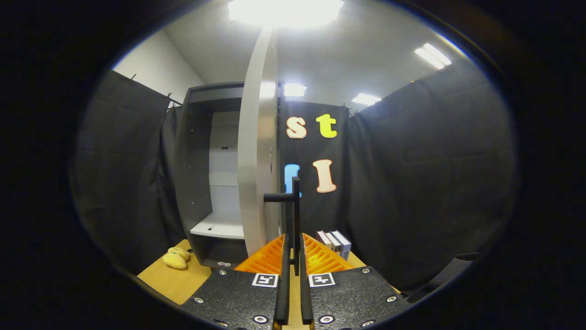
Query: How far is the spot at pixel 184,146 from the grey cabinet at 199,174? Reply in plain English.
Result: As the crow flies, the spot at pixel 184,146 to the grey cabinet at 199,174 is 6.2 cm.
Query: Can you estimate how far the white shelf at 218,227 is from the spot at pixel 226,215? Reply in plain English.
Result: The estimated distance from the white shelf at 218,227 to the spot at pixel 226,215 is 5.1 cm.
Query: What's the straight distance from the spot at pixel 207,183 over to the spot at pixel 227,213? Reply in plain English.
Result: The direct distance between the spot at pixel 207,183 and the spot at pixel 227,213 works out to 7.1 cm.
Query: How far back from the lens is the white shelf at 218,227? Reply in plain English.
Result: Seen from the camera, the white shelf at 218,227 lies at a depth of 17.9 cm.
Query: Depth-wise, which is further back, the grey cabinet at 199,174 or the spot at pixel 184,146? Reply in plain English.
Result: In terms of distance to the camera, between the grey cabinet at 199,174 and the spot at pixel 184,146 the larger belongs to the grey cabinet at 199,174.
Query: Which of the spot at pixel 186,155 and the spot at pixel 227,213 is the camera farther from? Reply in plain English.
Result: Between the spot at pixel 227,213 and the spot at pixel 186,155, the one that lies farther from the camera is the spot at pixel 227,213.
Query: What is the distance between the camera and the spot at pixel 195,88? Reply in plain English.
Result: Judging by eye, the spot at pixel 195,88 is 14.9 cm from the camera.
